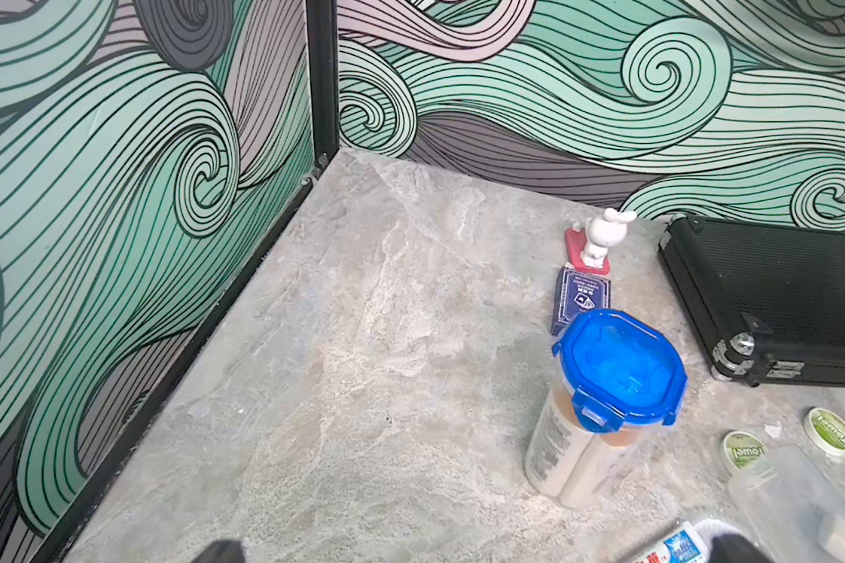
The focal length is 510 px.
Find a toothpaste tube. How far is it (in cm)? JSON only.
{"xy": [678, 552], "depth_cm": 39.3}
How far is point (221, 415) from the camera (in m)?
0.423
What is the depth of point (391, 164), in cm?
71.2
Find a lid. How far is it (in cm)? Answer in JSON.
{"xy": [623, 367], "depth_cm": 33.9}
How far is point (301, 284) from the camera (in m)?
0.535
